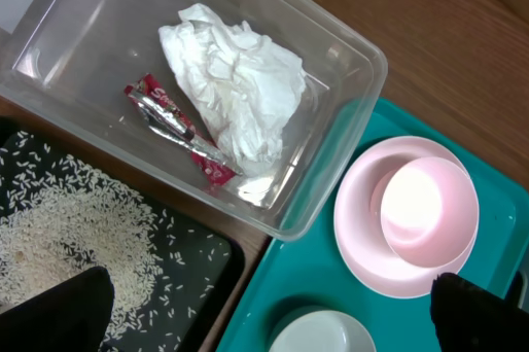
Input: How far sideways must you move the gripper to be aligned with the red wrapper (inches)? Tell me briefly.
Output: Looks like 2 in left.
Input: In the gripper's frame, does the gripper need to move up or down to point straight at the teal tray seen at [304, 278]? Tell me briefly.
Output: Move down.
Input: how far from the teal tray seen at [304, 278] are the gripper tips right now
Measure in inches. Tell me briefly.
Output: Around 12 in to the teal tray.
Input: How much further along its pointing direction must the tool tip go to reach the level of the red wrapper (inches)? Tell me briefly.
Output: Still 9 in.
